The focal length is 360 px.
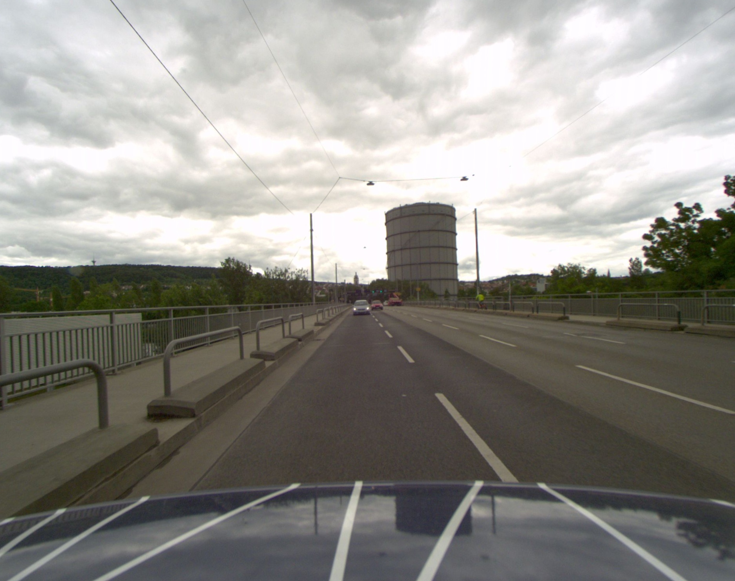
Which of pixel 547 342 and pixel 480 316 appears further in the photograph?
pixel 480 316

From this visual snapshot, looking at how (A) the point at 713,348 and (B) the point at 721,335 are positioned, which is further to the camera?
(B) the point at 721,335

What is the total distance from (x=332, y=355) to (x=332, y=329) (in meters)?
9.71

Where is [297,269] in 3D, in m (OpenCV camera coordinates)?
(-8.82, -2.55, 44.27)

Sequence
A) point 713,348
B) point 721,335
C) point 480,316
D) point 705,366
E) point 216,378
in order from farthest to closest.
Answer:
point 480,316, point 721,335, point 713,348, point 705,366, point 216,378

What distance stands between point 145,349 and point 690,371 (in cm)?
1176

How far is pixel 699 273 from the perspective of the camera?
53.8ft

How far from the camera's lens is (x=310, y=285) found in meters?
42.1

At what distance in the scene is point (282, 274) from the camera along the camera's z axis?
40.3m

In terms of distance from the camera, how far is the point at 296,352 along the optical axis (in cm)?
1089

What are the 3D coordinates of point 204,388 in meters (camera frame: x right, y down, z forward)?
(-2.61, 1.55, 5.54)

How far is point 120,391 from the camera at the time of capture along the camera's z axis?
20.5 feet

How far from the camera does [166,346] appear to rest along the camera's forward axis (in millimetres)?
8980

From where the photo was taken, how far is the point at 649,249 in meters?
19.2

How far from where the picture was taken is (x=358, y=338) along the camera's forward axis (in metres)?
15.5

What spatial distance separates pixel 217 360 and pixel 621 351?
11.1m

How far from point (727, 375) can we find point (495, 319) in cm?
1678

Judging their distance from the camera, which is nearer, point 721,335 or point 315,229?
point 721,335

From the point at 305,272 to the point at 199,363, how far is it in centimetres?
3616

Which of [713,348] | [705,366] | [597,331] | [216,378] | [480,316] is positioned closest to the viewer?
[216,378]

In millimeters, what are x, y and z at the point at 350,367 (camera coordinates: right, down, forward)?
(-465, 1920, 8821)

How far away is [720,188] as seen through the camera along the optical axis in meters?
16.2

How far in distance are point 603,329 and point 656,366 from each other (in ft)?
28.6
